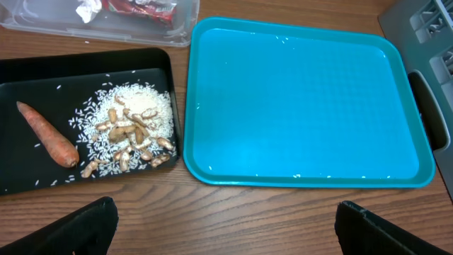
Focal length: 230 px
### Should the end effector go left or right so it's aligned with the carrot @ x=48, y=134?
Looks like left.

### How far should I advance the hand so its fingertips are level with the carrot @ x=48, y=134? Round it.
Roughly 0.19 meters ahead of the tips.

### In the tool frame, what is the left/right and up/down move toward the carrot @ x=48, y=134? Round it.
It's 0.24 meters to the left and 0.07 meters down in the gripper's frame.

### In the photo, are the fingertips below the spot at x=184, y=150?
Yes.

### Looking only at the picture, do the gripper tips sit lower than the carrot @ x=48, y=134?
Yes.

